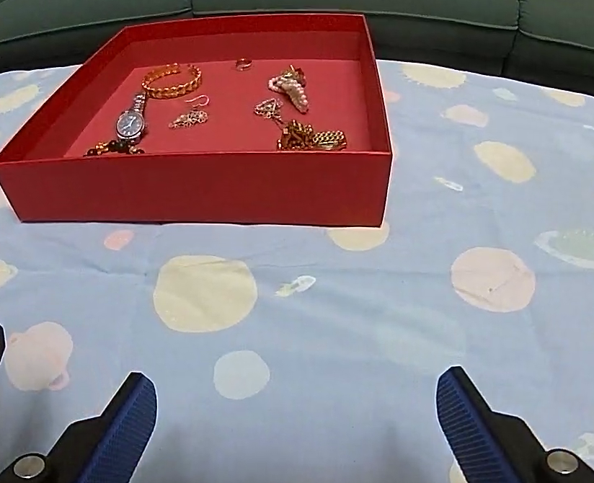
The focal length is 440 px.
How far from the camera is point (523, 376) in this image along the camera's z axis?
176 millimetres

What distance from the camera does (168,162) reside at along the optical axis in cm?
21.9

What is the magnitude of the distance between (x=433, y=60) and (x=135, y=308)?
0.878 metres

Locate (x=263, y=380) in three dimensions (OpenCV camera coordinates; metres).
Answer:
(-0.014, 0.059, 0.183)

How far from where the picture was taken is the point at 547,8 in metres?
0.736

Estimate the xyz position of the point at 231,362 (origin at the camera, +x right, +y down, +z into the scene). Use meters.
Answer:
(-0.029, 0.053, 0.189)

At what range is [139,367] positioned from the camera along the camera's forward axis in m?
0.187

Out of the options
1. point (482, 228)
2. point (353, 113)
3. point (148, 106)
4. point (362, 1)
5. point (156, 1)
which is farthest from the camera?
point (156, 1)

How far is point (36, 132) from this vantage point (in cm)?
27.0

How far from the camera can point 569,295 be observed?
20.6 centimetres

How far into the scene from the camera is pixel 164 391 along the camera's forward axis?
17.9cm

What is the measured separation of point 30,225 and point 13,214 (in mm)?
26

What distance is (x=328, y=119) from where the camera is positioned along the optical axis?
32.7cm

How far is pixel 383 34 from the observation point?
0.830m

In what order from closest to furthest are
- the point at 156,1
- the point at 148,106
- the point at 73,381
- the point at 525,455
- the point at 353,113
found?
the point at 525,455
the point at 73,381
the point at 353,113
the point at 148,106
the point at 156,1

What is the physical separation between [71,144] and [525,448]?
354mm

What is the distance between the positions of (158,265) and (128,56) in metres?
0.282

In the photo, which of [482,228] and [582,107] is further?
[582,107]

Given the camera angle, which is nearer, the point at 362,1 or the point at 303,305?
the point at 303,305

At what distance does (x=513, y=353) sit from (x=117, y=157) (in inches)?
8.69

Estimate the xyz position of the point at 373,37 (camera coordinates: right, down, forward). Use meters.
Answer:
(0.158, -0.422, 0.839)

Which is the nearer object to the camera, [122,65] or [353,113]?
[353,113]

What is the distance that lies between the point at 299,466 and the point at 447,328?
0.093 meters
